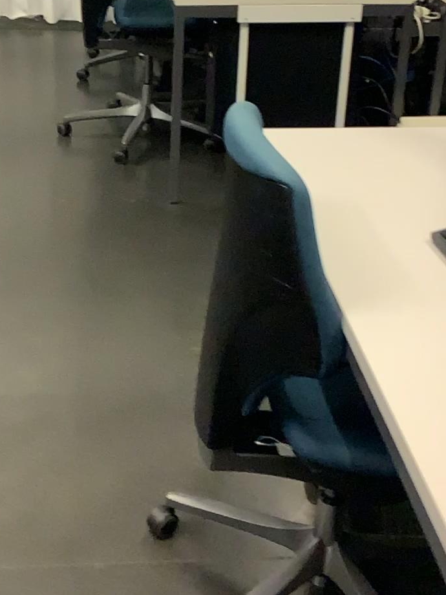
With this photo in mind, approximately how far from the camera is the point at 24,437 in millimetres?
2409

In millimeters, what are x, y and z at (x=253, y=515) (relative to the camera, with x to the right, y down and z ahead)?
(59, 440, 2148)

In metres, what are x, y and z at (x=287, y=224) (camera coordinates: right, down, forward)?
(0.09, -0.11, 1.49)

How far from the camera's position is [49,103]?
4.52m

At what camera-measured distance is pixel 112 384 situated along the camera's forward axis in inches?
103

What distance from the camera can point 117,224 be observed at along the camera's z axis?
346 cm

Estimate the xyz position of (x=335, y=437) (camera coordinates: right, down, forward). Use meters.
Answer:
(0.18, 0.22, 1.70)

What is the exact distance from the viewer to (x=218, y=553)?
2107mm

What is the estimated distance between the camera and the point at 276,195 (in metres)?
1.49

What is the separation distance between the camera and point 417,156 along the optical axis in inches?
81.4

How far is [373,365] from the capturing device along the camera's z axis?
141cm

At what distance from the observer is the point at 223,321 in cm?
165
